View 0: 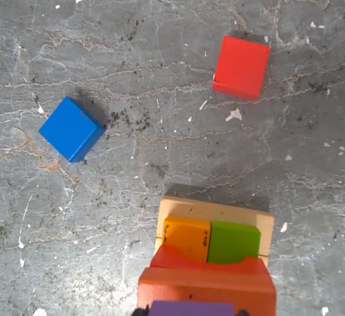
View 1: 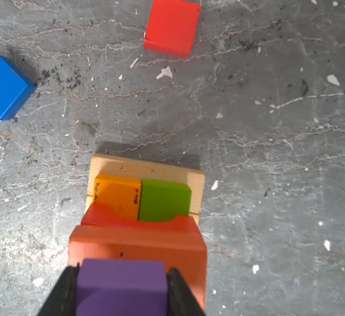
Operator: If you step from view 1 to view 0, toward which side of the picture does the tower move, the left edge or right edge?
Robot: right edge
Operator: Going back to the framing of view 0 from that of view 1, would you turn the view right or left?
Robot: left
